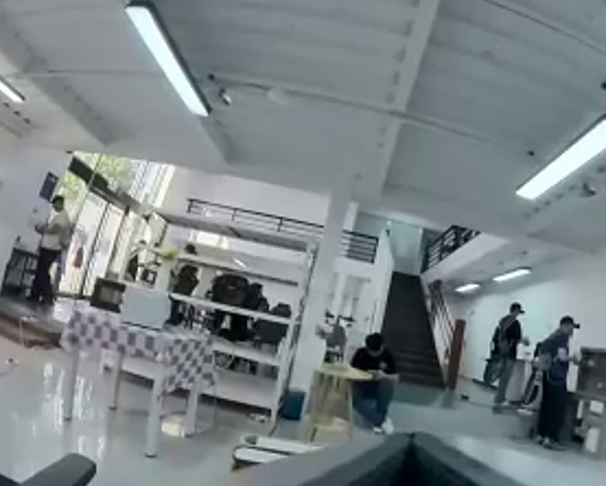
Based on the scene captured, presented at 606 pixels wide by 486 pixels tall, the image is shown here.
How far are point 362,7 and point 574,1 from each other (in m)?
1.229

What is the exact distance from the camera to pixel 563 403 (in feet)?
9.279

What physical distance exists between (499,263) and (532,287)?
626 mm

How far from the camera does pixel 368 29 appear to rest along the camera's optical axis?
1.974m

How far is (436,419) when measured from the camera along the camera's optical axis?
327.0cm

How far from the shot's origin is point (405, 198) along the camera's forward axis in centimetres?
392.3

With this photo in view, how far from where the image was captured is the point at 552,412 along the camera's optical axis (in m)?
2.859

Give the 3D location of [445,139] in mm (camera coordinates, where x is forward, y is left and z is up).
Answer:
(2782, -1252, 990)

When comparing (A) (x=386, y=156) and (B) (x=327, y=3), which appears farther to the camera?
(A) (x=386, y=156)

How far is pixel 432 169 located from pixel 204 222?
254.1 cm

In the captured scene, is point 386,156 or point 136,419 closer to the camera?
point 136,419

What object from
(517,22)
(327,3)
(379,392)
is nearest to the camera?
(517,22)

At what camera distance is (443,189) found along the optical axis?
367.0 cm

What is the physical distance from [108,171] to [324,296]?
14.905ft

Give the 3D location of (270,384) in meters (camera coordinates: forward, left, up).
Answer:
(3.617, 0.422, -1.567)

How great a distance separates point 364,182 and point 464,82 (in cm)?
202.1

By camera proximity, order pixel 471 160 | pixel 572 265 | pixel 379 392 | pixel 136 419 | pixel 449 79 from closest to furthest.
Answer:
pixel 449 79 → pixel 136 419 → pixel 471 160 → pixel 379 392 → pixel 572 265

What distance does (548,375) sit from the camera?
3.046 m

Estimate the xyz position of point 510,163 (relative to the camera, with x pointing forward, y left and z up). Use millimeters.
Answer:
(2715, -1939, 826)

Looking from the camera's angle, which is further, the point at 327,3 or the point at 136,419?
the point at 136,419

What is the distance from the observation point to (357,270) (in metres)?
4.829

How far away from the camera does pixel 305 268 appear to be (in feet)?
11.300

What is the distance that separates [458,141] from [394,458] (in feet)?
10.289
